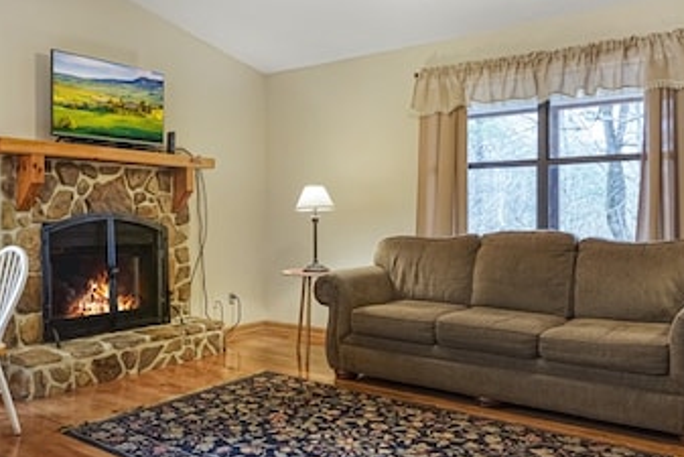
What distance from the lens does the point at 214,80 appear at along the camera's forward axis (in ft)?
17.9

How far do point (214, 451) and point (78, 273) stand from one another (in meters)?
1.98

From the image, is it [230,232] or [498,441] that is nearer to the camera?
[498,441]

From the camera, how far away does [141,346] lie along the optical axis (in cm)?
423

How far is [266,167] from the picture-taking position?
606cm

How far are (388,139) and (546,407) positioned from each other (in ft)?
8.03

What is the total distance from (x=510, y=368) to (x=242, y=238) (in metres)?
2.78

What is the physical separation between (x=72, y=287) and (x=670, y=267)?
145 inches

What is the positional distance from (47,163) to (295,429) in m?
2.36

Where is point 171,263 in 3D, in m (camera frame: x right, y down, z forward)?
(-1.36, 0.27, 4.99)

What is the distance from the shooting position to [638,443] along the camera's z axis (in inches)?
133

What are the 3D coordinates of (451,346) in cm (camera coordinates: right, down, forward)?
(61, 68, 395)

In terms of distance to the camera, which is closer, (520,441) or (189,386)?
(520,441)

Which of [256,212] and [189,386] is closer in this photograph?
[189,386]

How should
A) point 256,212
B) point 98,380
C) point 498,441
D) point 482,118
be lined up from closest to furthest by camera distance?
point 498,441, point 98,380, point 482,118, point 256,212

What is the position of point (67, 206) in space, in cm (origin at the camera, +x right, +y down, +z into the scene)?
(-188, -15, 421)

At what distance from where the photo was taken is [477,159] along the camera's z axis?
5039 mm

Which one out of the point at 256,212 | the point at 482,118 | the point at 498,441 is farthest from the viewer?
the point at 256,212

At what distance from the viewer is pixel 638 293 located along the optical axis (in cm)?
404

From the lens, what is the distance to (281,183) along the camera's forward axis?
5976 mm

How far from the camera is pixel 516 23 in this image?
4782 millimetres

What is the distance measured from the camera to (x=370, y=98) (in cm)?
542

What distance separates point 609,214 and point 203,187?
3.01 m
